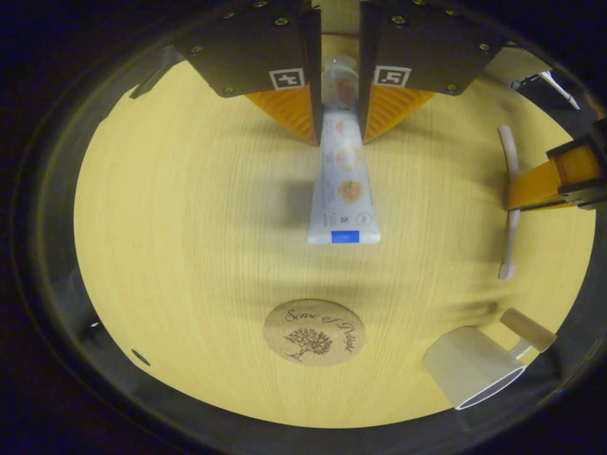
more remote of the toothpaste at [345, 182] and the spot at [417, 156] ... the spot at [417, 156]
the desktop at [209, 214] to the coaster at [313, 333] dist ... 144 mm
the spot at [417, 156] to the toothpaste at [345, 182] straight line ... 79 mm
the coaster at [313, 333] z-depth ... 154 mm
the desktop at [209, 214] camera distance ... 158 mm
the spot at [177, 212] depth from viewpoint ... 163 mm
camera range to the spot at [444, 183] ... 129 mm
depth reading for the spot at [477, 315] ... 133 mm
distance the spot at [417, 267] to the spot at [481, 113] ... 191 mm
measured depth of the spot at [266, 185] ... 149 mm
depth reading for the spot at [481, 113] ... 112 mm
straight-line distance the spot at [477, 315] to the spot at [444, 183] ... 164 mm
